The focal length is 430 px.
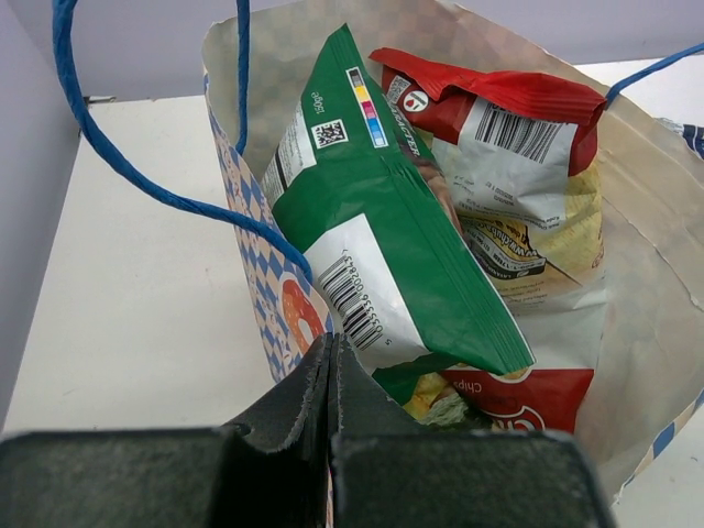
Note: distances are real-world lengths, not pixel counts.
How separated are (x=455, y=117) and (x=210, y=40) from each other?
0.143m

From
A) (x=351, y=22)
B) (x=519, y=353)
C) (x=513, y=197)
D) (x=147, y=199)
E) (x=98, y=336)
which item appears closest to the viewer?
(x=519, y=353)

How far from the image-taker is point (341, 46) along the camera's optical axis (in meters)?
0.215

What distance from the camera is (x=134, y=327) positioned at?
0.430m

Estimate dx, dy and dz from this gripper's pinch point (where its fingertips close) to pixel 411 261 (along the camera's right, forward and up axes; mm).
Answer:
(27, 8, 27)

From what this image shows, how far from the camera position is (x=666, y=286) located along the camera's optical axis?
0.761 feet

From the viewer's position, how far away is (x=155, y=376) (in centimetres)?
40.5

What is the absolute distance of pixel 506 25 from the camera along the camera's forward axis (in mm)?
661

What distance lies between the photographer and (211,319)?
0.436 metres

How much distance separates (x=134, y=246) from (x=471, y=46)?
1.331ft

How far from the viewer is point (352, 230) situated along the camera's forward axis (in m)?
0.167

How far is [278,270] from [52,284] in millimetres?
404

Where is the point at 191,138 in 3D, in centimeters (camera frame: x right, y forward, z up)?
(-22.5, 57.3, 17.4)

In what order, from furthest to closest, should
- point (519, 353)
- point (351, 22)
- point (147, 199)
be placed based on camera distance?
point (147, 199)
point (351, 22)
point (519, 353)

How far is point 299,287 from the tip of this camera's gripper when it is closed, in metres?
0.026

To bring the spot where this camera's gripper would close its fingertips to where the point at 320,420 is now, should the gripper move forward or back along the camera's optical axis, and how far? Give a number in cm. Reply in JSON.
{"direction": "back", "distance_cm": 6.6}

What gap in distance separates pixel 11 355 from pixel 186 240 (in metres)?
0.207

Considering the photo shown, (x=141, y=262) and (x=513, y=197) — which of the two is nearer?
(x=513, y=197)

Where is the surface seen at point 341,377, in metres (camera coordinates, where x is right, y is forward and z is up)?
(-0.004, 0.102, -0.026)

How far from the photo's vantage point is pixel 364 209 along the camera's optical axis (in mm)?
170

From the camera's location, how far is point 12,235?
0.471 metres

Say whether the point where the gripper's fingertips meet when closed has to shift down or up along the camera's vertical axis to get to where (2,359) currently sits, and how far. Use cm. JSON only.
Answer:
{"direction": "down", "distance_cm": 6.7}

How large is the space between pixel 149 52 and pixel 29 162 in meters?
0.232

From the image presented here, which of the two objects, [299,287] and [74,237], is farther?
[74,237]

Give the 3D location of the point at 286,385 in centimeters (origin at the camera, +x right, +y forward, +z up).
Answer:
(-1.7, 9.8, -2.7)

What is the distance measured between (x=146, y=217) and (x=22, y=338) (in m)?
0.181

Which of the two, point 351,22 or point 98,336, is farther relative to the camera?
point 98,336
